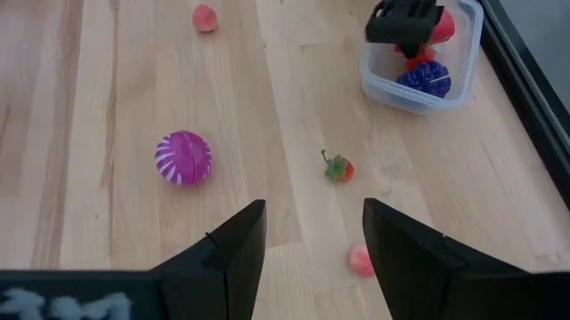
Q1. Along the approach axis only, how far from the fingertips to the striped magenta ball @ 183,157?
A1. 16.4 cm

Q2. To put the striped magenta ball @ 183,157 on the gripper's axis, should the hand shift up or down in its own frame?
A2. down

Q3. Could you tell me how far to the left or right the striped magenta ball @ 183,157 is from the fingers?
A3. left by 11.0 cm

